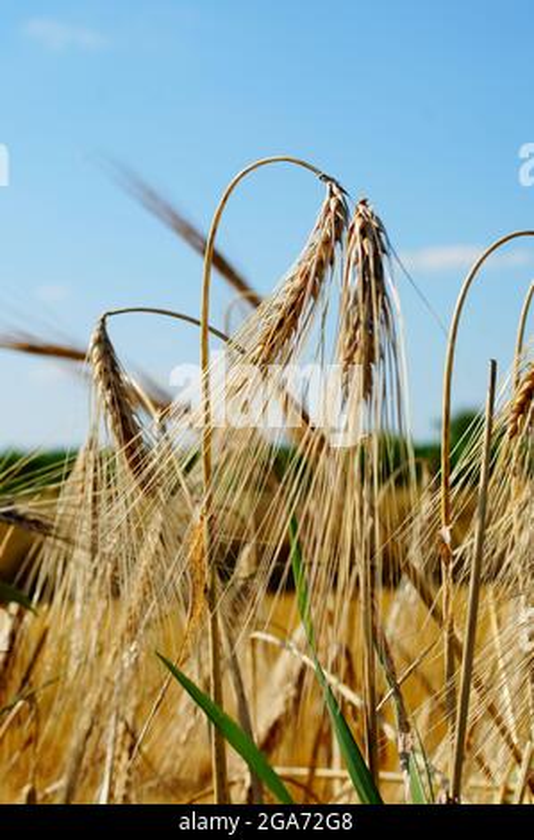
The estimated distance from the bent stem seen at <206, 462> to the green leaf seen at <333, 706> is 12.7 cm.
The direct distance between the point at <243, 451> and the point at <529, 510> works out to 11.9 cm.
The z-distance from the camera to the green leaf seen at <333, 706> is 66.7 cm.
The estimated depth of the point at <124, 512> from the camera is 78.3 cm.
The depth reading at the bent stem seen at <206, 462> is 74.4 cm.
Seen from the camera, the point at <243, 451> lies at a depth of 73.5 cm.
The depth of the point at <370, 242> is 68.3 cm.
